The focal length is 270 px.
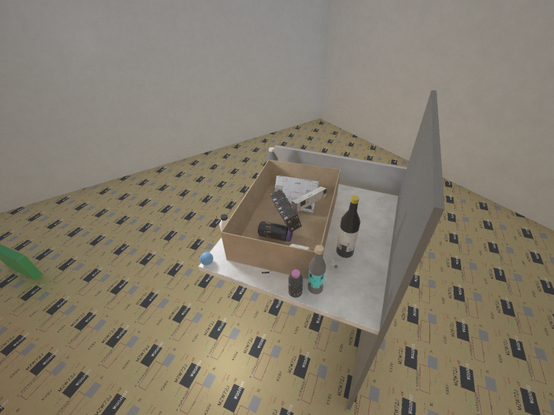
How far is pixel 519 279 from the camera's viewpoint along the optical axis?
2.05 metres

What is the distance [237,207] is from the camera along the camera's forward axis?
1.21m

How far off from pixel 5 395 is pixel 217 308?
49.12 inches

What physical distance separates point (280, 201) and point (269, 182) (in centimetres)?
41.7

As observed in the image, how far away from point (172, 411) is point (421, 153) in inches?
69.52

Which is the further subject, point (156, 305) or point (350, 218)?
point (156, 305)

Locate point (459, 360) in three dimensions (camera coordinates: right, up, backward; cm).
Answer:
(109.0, -91.7, -163.4)

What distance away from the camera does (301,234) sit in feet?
4.29

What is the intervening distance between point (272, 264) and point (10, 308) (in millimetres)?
2170

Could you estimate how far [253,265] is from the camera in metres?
1.17

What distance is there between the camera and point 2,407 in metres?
1.52

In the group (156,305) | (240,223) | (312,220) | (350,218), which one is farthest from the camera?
(156,305)

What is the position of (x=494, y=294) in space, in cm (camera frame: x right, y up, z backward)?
(156.3, -62.8, -196.2)

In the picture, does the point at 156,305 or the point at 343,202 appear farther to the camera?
the point at 156,305

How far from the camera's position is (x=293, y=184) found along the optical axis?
4.559ft

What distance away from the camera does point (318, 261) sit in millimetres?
955

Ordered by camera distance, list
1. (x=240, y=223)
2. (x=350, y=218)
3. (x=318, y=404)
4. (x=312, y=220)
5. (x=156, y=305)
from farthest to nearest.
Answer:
1. (x=156, y=305)
2. (x=318, y=404)
3. (x=312, y=220)
4. (x=240, y=223)
5. (x=350, y=218)

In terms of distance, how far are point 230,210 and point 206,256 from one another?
1651 mm

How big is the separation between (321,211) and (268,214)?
0.914 ft

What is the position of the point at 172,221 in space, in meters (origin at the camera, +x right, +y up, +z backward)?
(-1.019, -0.139, -2.675)

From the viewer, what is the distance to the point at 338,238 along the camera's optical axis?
1160 mm

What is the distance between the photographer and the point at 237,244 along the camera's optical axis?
111.0 cm
